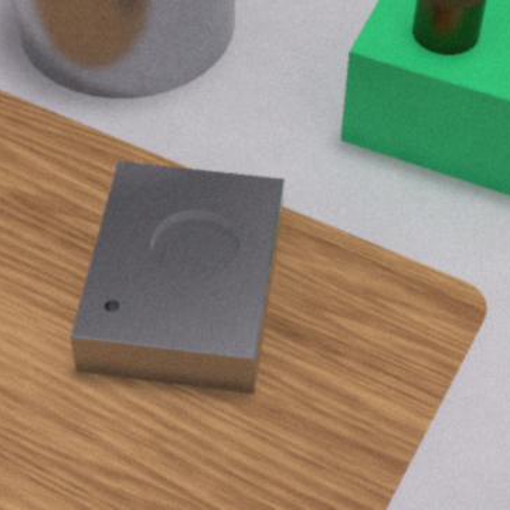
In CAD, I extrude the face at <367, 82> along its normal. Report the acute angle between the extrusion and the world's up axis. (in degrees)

About 90°.

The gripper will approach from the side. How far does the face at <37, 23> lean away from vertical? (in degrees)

About 0°.

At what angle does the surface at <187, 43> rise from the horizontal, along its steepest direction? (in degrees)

About 90°.

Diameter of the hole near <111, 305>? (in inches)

About 0.2 inches.

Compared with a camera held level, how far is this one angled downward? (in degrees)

About 52°.

